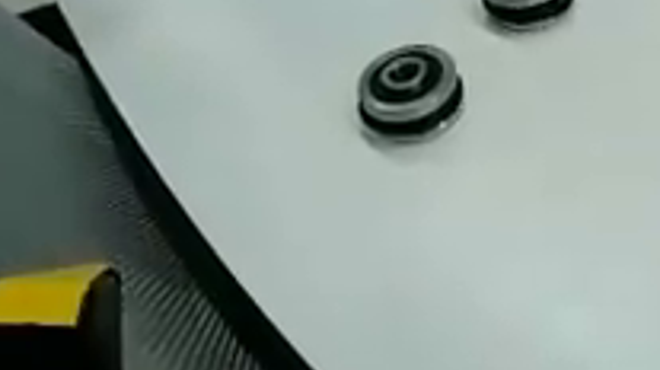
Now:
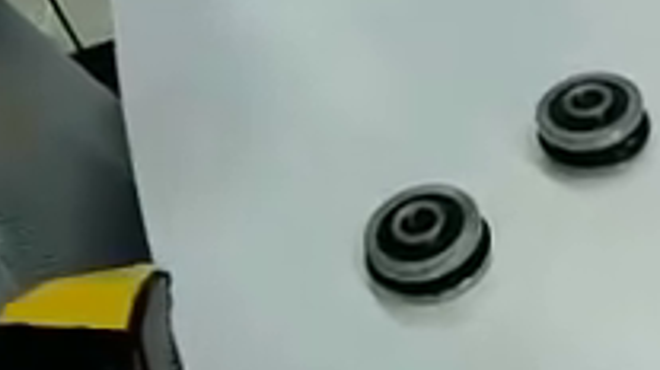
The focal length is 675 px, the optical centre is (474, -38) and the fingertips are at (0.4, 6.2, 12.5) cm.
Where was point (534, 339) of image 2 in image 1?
[511, 176]
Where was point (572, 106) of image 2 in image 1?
out of view
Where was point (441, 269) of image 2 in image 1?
[426, 110]
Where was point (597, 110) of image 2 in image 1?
out of view
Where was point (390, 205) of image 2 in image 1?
[378, 62]
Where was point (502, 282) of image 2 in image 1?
[474, 122]
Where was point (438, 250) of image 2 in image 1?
[421, 94]
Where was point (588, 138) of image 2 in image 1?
out of view
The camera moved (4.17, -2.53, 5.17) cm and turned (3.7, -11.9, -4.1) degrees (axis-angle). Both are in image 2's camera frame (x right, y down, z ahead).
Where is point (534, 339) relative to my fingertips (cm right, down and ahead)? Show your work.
In image 1: (511, 176)
Lens distortion: too large to triangulate
Depth by eye ≈ 18.4 cm
Right of the camera ≈ 1.8 cm
Down from the camera ≈ 11.6 cm
Offset = (right, down, depth) - fingertips = (1.8, 11.6, 18.4) - (0.4, 6.2, 12.5) = (1.4, 5.4, 5.9) cm
Would the fingertips close on that exact spot? no
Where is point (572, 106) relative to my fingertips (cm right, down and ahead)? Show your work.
In image 1: out of view, so can't triangulate
Depth by eye ≈ 25.2 cm
Right of the camera = (x - centre x) * depth / focal length = (572 - 474) * 25.2 / 675 = 3.7 cm
Down from the camera = (y - centre y) * depth / focal length = (106 - (-38)) * 25.2 / 675 = 5.4 cm
Offset = (right, down, depth) - fingertips = (3.7, 5.4, 25.2) - (0.4, 6.2, 12.5) = (3.3, -0.8, 12.7) cm
Would the fingertips close on that exact spot? no
